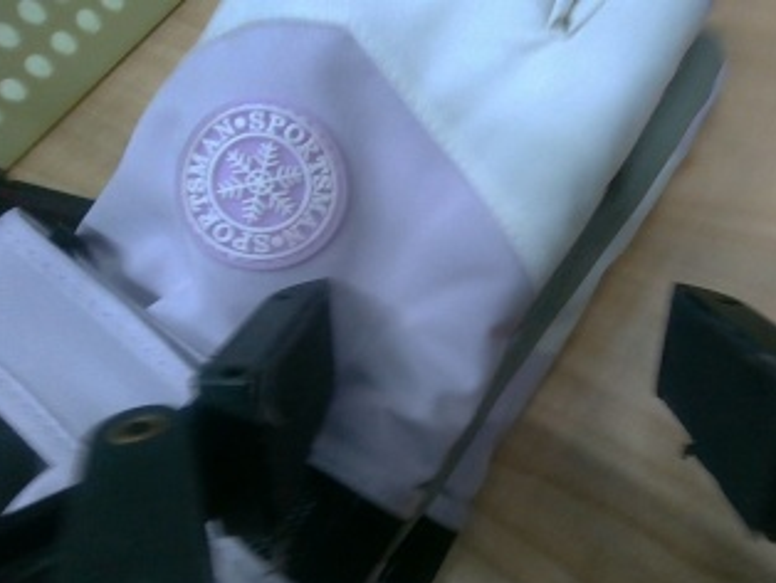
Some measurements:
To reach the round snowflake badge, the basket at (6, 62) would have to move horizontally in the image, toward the right.
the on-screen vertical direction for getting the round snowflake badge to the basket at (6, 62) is up
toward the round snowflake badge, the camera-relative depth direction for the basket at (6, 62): closer
